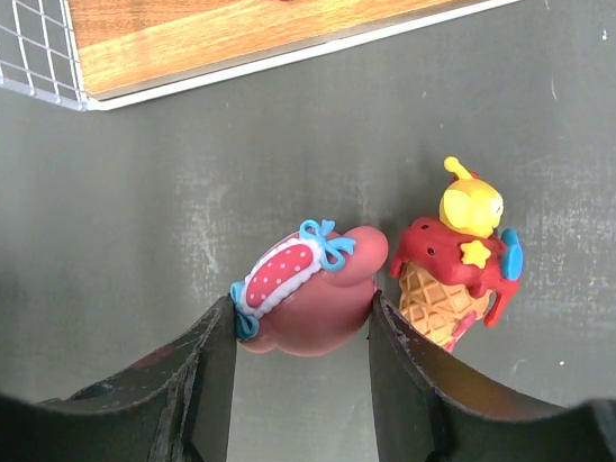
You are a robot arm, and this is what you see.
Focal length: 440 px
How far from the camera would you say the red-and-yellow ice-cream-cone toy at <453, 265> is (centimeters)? 13.2 cm.
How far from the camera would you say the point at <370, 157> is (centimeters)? 17.6 cm.
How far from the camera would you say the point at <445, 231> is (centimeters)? 13.8 cm.
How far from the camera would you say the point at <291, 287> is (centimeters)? 12.7 cm.
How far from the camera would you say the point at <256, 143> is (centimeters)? 18.6 cm.
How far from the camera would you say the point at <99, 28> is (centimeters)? 18.4 cm.
